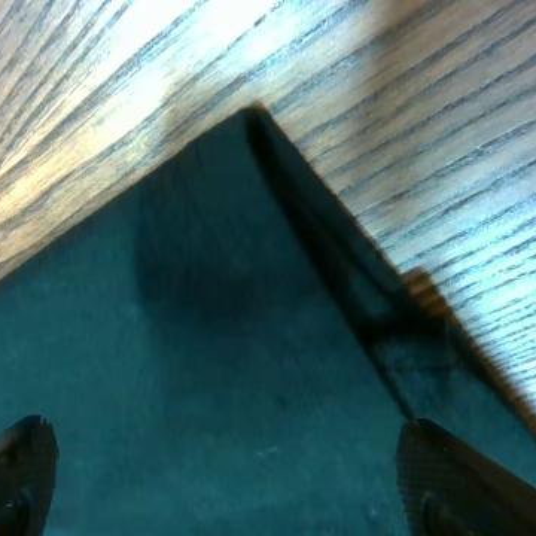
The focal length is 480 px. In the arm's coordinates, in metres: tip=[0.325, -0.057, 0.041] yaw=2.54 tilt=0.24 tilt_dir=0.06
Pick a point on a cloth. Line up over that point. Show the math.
Cloth: at (201, 343)
Where the gripper would land: (258, 300)
Error right in the image ~ -0.016 m
Error up in the image ~ -0.019 m
Image right, in the arm's axes = (cos(yaw), sin(yaw)) = (cos(2.54), sin(2.54)) = (-0.824, 0.566)
Image up, in the arm's axes = (-sin(yaw), cos(yaw)) = (-0.566, -0.824)
Move = error right * image right + error up * image up = -0.016 * (-0.824, 0.566) + (-0.019) * (-0.566, -0.824) = (0.024, 0.007) m
New position = tip + move = (0.325, -0.057) + (0.024, 0.007) = (0.349, -0.050) m
Distance to move = sqrt(0.024**2 + 0.007**2) = 0.025 m
Lined up already (within 0.02 m)? 0.025 >= 0.02, so no
